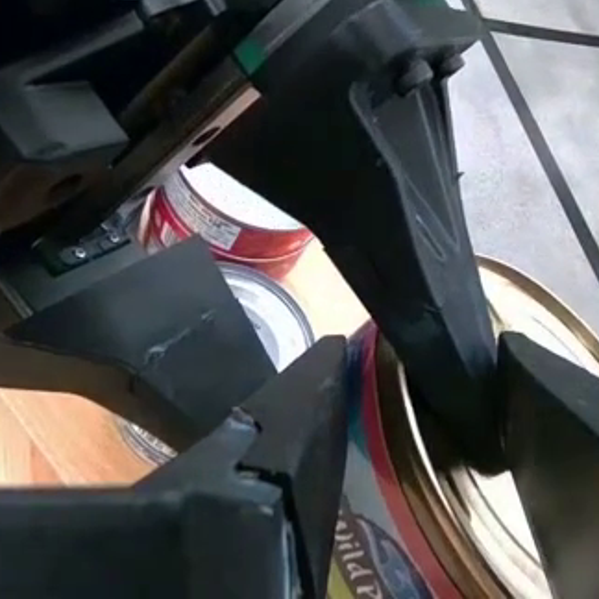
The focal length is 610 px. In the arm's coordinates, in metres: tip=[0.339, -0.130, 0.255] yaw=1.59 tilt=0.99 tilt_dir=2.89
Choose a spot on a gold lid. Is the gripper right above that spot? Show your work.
Gold lid: at (542, 311)
Where the gripper would land: (414, 369)
Offset right in the image: about 0.040 m
Offset up in the image: about 0.025 m
Image right, in the arm's axes = (cos(yaw), sin(yaw)) = (cos(1.59), sin(1.59)) = (-0.019, 1.000)
Image up, in the arm's axes = (-sin(yaw), cos(yaw)) = (-1.000, -0.019)
Move = offset right * image right + offset up * image up = 0.040 * (-0.019, 1.000) + 0.025 * (-1.000, -0.019) = (-0.026, 0.040) m
Goal = tip + move = (0.339, -0.130) + (-0.026, 0.040) = (0.313, -0.090) m
Length of the move = sqrt((-0.026)^2 + 0.040^2) = 0.048 m
Lined up (within 0.02 m)? 0.048 >= 0.02, so no
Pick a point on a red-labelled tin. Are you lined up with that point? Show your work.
Red-labelled tin: at (219, 219)
Where the gripper would land: (414, 369)
Offset right in the image: about -0.024 m
Offset up in the image: about 0.121 m
Image right, in the arm's axes = (cos(yaw), sin(yaw)) = (cos(1.59), sin(1.59)) = (-0.019, 1.000)
Image up, in the arm's axes = (-sin(yaw), cos(yaw)) = (-1.000, -0.019)
Move = offset right * image right + offset up * image up = -0.024 * (-0.019, 1.000) + 0.121 * (-1.000, -0.019) = (-0.121, -0.026) m
Goal = tip + move = (0.339, -0.130) + (-0.121, -0.026) = (0.218, -0.156) m
Length of the move = sqrt((-0.121)^2 + (-0.026)^2) = 0.124 m
Lined up (within 0.02 m)? 0.124 >= 0.02, so no
